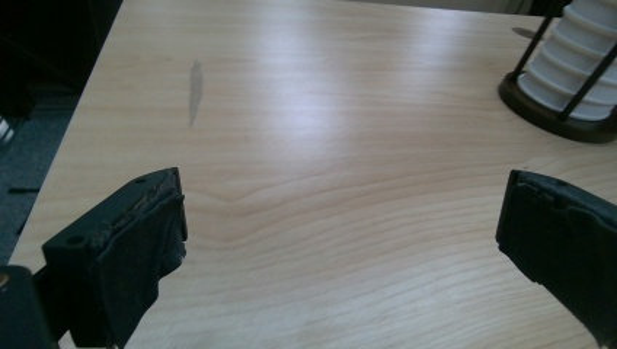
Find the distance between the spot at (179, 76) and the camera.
Approx. 249 mm
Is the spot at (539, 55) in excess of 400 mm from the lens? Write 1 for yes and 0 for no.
0
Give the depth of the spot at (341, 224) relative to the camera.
Approx. 169 mm
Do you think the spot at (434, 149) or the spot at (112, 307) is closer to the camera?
The spot at (112, 307)
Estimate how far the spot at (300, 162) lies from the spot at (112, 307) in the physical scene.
Approx. 146 mm
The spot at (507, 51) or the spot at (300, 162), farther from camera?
The spot at (507, 51)
